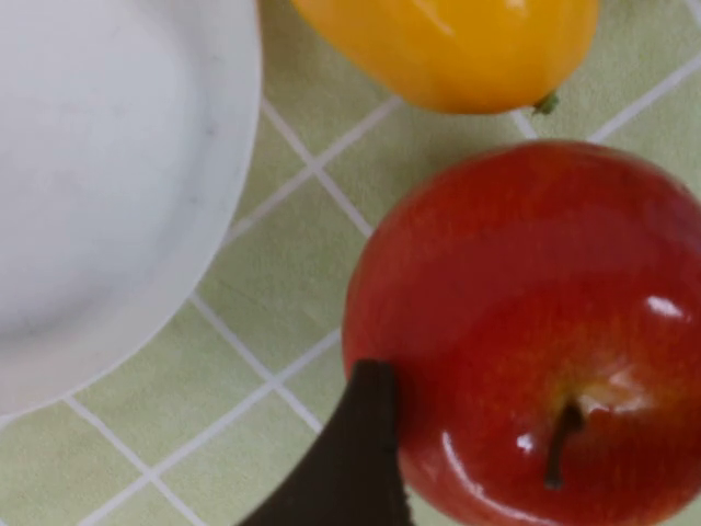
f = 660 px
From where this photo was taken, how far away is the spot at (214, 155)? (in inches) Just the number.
7
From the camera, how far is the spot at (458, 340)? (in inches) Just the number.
4
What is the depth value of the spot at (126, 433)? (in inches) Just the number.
8
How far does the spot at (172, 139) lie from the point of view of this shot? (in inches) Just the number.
7
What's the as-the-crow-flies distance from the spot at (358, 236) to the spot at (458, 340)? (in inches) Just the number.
3
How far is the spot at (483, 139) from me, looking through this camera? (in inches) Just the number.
7
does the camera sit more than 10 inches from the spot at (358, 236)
Nope
